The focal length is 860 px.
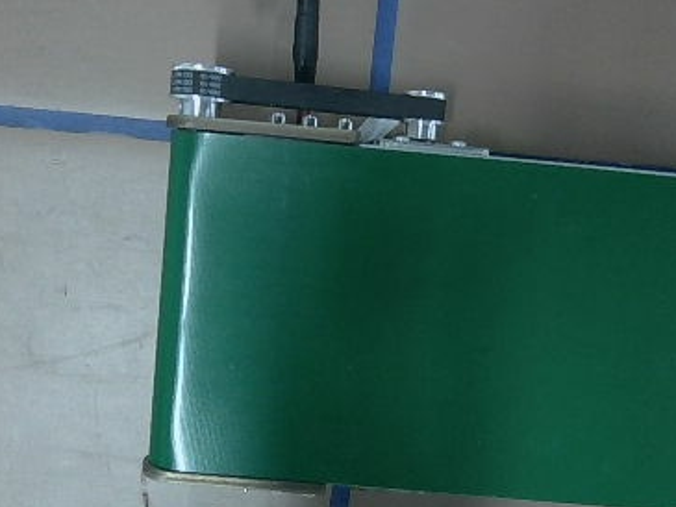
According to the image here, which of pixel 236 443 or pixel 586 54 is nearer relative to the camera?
pixel 236 443

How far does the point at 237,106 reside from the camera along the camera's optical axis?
37.2cm

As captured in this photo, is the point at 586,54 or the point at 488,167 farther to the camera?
the point at 586,54

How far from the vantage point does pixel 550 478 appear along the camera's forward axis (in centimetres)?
38.4

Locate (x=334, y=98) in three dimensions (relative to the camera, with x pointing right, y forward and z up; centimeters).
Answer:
(-0.2, 37.5, 6.7)

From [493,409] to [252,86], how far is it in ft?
0.574

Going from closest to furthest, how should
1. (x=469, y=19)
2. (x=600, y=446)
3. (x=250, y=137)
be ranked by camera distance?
(x=250, y=137), (x=600, y=446), (x=469, y=19)

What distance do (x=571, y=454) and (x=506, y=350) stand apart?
0.182ft

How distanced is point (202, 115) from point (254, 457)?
0.150 metres

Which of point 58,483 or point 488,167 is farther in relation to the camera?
point 58,483

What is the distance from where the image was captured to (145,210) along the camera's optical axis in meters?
0.430

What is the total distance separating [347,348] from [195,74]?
0.436 feet

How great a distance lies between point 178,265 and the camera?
1.196ft

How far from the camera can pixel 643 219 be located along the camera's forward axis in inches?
14.85

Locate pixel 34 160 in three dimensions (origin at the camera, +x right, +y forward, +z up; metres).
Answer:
(-0.152, 0.424, 0.047)

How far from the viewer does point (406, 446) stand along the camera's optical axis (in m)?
0.378

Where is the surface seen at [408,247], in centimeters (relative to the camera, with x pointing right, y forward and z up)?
(3.0, 37.1, 0.3)

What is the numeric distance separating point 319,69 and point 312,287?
0.121 meters

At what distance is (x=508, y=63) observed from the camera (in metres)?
0.434

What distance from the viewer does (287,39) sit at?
1.396 feet

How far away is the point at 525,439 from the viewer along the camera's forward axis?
0.382 meters

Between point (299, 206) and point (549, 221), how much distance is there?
0.107m

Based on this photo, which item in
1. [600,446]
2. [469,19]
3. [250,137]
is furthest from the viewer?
[469,19]
